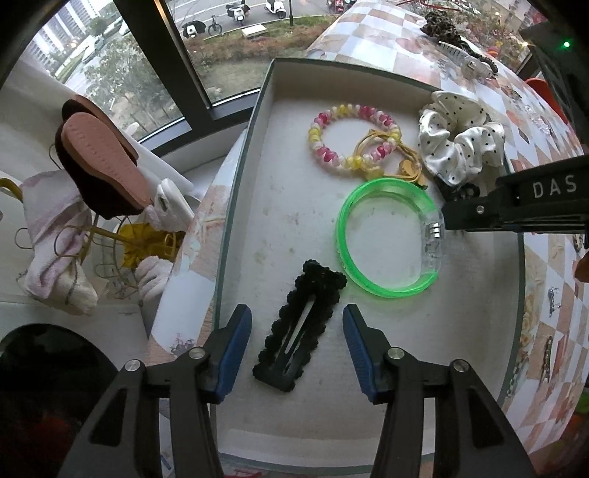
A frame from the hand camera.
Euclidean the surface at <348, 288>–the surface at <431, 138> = 13.0 cm.
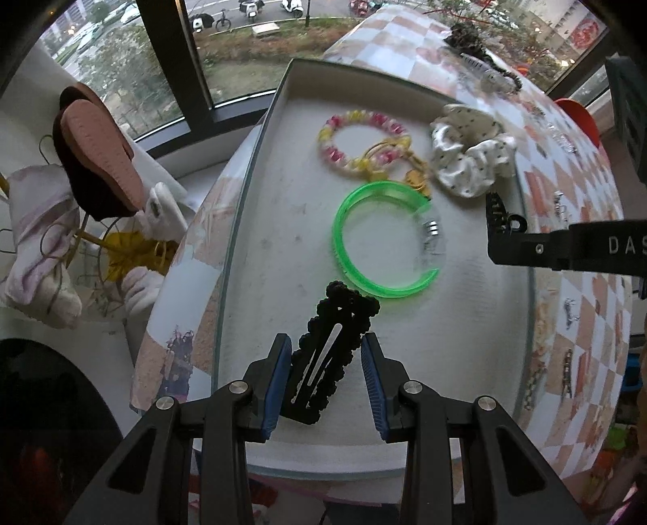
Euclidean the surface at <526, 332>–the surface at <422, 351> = 8.9 cm.
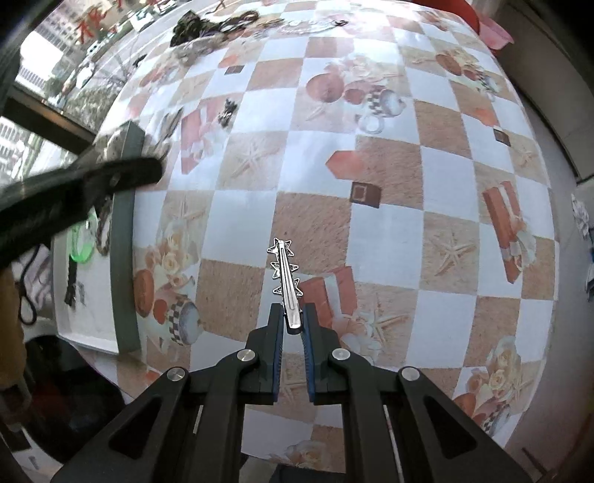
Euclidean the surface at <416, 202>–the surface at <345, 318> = 11.5 cm.
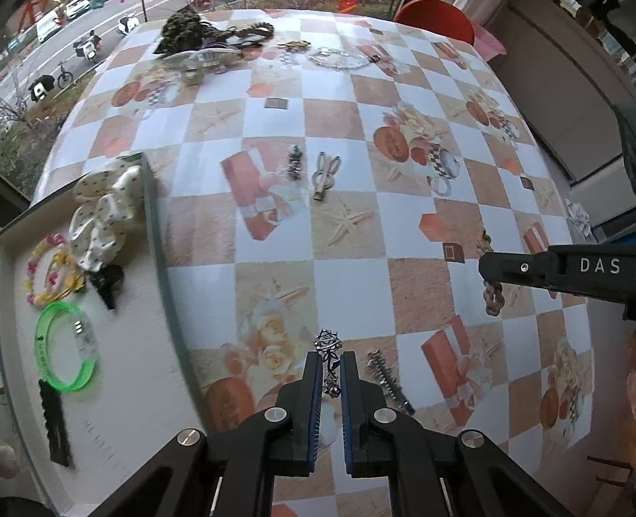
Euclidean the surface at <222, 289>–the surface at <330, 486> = 18.4 cm.
